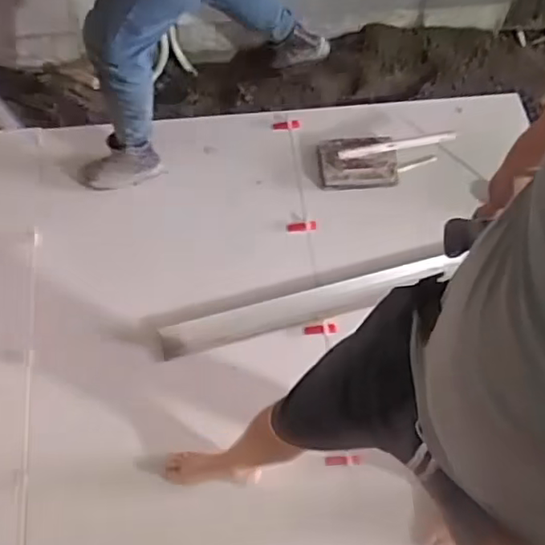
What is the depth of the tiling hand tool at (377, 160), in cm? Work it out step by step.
Edge pixels: (317, 145), (456, 137)
Actual size parallel to the image plane ≈ 41.1 cm
Apparent size = √((456 − 317)² + (145 − 137)²) = 139 px
Focal length ≈ 590 px
Distance from the camera = focal length × actual size / apparent size = 590 × 41.1 / 139 = 174.5 cm
